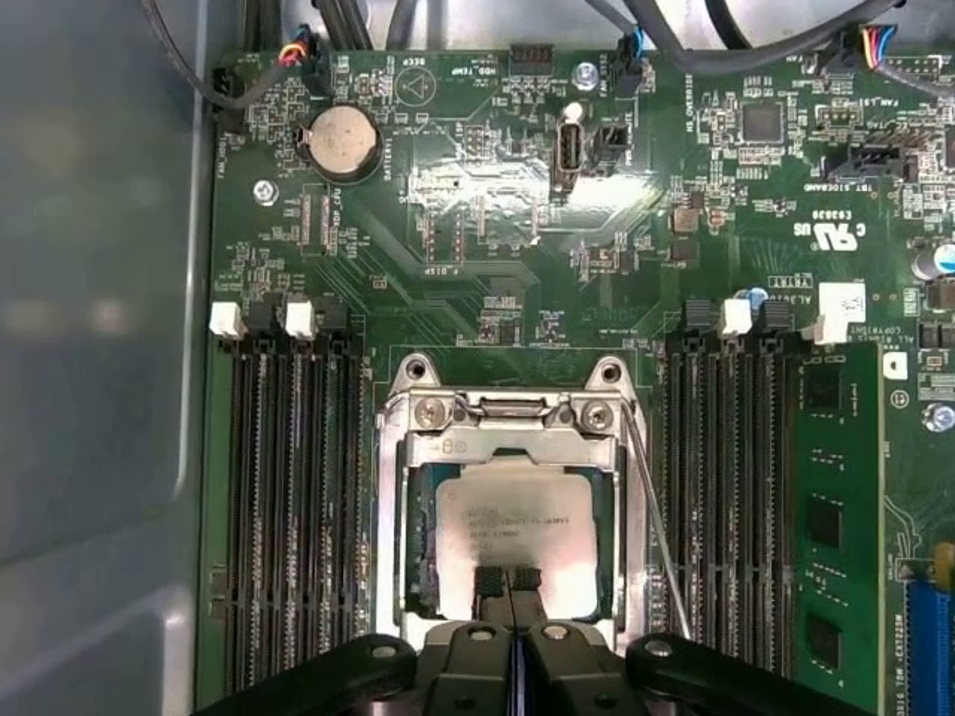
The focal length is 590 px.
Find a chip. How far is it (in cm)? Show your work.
Position in the image: (761, 115)
Opposite edges: (742, 123), (782, 123)
Size in pixels = 782 - 742 = 40 px
Actual size ~ 1.2 cm
Depth = focal length * actual size / size in pixels = 590 * 1.2 / 40 = 17.7 cm
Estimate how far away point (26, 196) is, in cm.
11.0
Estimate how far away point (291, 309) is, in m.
0.155
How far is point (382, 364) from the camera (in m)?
0.172
